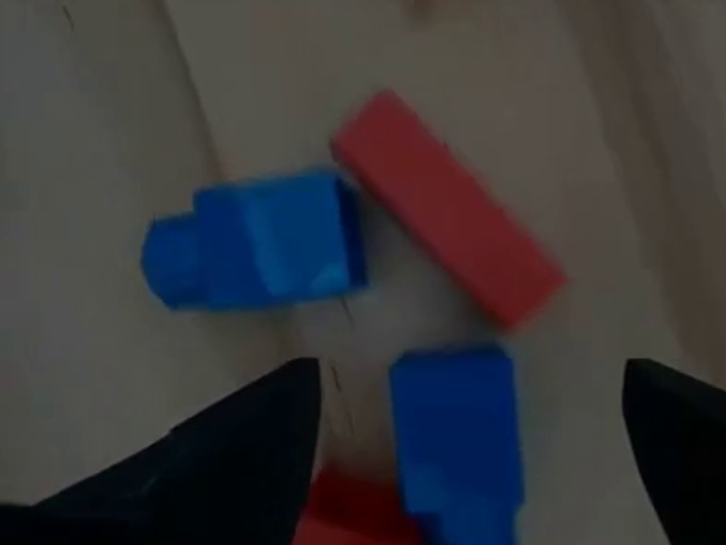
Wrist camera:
<question>Rotate the picture 90 degrees clockwise. Does the red bar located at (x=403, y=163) end up below or above the blue block located at (x=263, y=250)?</question>
<answer>below</answer>
<question>From the camera's viewpoint, should the red bar be moved right or left to close the sideways gap to the blue block located at (x=263, y=250)?</question>
<answer>left</answer>
<question>If y coordinates were measured upward from the bottom edge of the photo, which of the blue block located at (x=263, y=250) or the red bar would have the larger y?</question>
<answer>the red bar</answer>
